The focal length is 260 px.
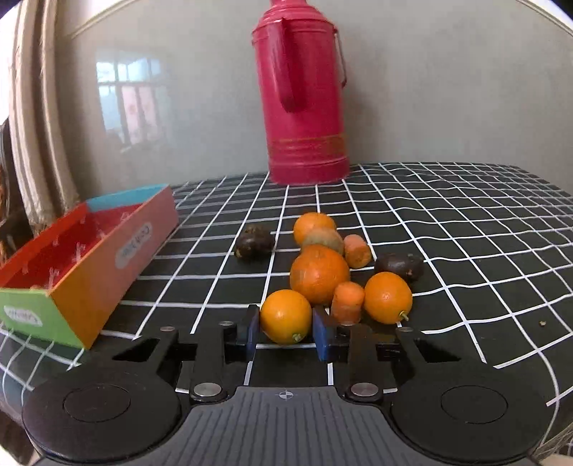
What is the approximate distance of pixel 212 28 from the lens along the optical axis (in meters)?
0.411

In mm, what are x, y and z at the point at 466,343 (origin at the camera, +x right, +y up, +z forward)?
(108, -57, 126)

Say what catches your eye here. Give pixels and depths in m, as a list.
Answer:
- kiwi [322, 239]: 0.200 m
- small orange [285, 316]: 0.125 m
- tall pink-red thermos [304, 104]: 0.363 m
- colourful cardboard tray [107, 258]: 0.190 m

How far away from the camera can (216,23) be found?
405mm

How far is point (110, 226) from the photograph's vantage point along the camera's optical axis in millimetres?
344

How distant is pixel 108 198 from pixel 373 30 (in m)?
0.585

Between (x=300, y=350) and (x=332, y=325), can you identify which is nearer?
(x=332, y=325)

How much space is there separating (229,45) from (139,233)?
45.1cm

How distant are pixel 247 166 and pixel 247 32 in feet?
1.000

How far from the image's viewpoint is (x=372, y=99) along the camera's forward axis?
47.1 cm

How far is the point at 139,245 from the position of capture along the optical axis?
0.243 metres

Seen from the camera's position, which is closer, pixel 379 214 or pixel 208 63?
pixel 379 214

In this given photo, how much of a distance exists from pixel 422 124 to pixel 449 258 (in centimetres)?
42.1

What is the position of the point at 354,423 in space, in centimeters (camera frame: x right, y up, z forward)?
(1.4, -3.6, 4.6)

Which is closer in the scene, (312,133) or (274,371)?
(274,371)

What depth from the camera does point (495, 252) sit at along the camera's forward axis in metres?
0.203

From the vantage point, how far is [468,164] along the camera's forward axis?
482 mm

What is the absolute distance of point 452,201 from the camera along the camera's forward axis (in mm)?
314
